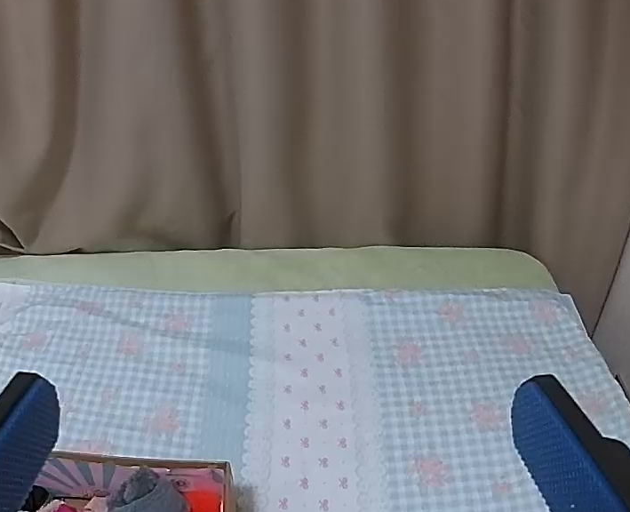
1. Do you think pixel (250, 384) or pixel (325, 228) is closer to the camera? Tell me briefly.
pixel (250, 384)
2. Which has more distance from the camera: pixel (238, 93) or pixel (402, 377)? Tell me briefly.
Looks like pixel (238, 93).
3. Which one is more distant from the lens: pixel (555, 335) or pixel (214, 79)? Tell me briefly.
Pixel (214, 79) is deeper.
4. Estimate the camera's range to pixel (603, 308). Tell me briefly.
Depth: 96.6 centimetres.
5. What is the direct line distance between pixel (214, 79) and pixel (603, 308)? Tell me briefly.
My estimate is 84.3 centimetres.
